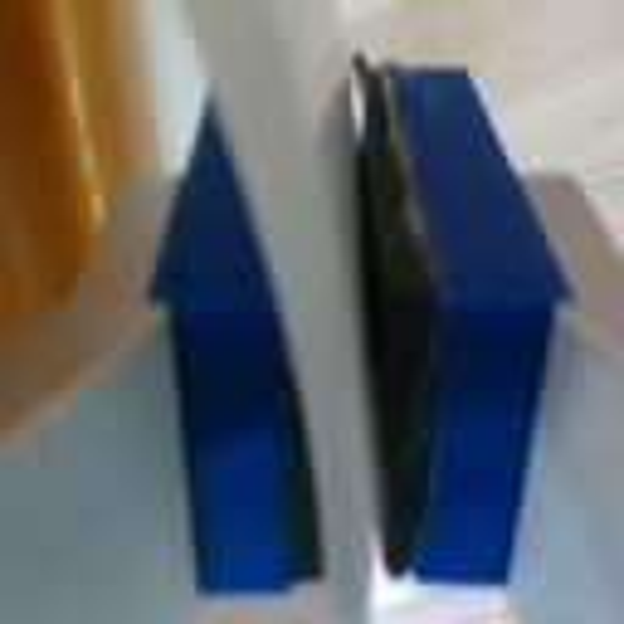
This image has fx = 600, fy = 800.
Guess how far pixel x=494, y=56 is from the lens. (Unit: m) -> about 0.282 m
What is the distance between the camera and pixel x=606, y=212? (Unit: m) -> about 0.318 m
Are the camera and pixel x=421, y=36 separated by more than 0.4 m? -> no
